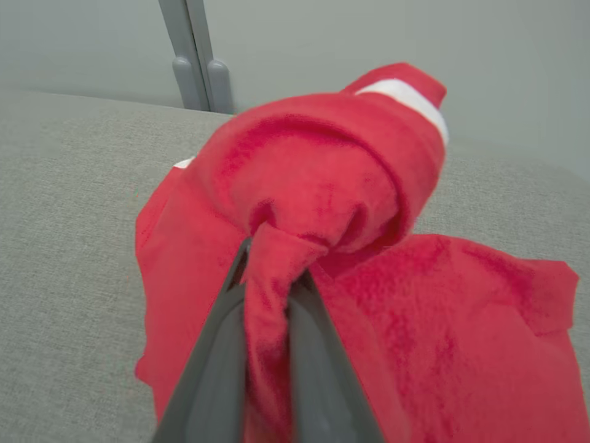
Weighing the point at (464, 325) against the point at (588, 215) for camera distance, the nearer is the point at (464, 325).
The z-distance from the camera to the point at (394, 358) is 186 mm.
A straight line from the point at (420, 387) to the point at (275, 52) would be 514 mm long.
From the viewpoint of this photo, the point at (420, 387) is 181 mm away.
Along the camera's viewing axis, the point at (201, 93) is 607 mm out.
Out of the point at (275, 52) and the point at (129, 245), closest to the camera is the point at (129, 245).
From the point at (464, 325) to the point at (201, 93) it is 603 mm.
